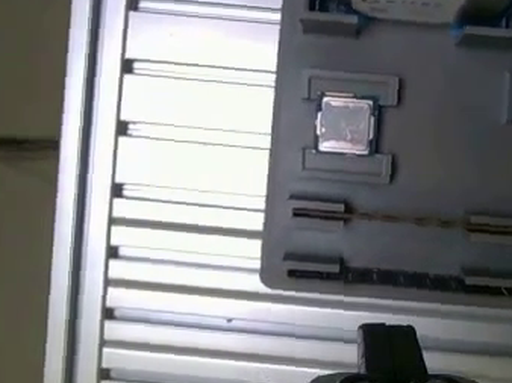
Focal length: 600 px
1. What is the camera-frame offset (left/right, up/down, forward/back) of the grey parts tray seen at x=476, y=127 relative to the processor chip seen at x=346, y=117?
Right 80 mm, down 5 mm and forward 11 mm.
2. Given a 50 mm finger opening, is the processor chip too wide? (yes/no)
No.
